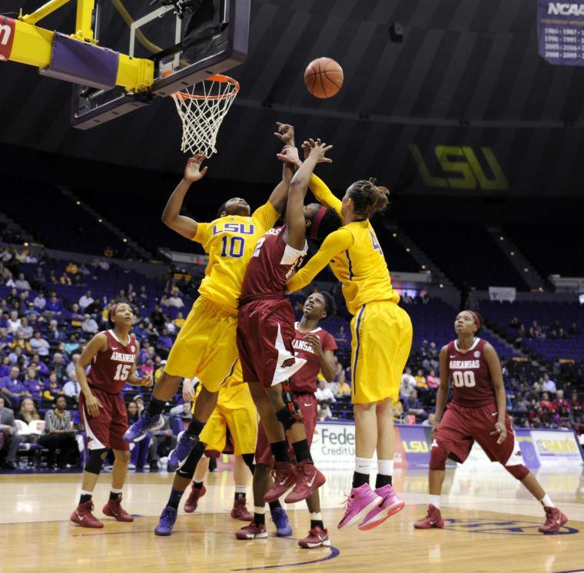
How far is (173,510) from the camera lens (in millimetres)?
5719

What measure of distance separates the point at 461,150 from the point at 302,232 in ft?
75.0

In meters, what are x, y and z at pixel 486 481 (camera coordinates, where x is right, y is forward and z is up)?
(3.31, 12.80, -3.34)

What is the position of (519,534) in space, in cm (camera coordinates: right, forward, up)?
(186, 614, -203)

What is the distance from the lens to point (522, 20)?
74.6 feet

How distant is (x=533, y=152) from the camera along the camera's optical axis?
26641 mm

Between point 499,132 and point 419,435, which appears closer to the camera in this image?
point 419,435

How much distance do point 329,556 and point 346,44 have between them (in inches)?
801

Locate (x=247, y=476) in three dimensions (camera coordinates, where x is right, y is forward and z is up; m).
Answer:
(-0.45, 7.45, -1.89)

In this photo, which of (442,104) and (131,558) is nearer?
(131,558)

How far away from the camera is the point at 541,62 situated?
2380 centimetres

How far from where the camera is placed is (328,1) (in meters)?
21.9

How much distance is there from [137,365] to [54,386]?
1993 mm

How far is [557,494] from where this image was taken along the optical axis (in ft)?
35.1

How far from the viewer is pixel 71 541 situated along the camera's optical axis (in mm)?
5215

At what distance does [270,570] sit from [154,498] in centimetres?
438

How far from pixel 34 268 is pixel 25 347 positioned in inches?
254

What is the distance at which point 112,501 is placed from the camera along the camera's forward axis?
6.47m

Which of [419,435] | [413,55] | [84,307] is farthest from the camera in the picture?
[413,55]

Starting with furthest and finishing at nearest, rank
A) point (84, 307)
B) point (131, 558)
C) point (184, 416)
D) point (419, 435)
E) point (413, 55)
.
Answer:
point (413, 55), point (84, 307), point (419, 435), point (184, 416), point (131, 558)

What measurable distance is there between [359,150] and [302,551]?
22.7 metres

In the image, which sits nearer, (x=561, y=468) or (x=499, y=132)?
(x=561, y=468)

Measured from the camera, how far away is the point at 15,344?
1482cm
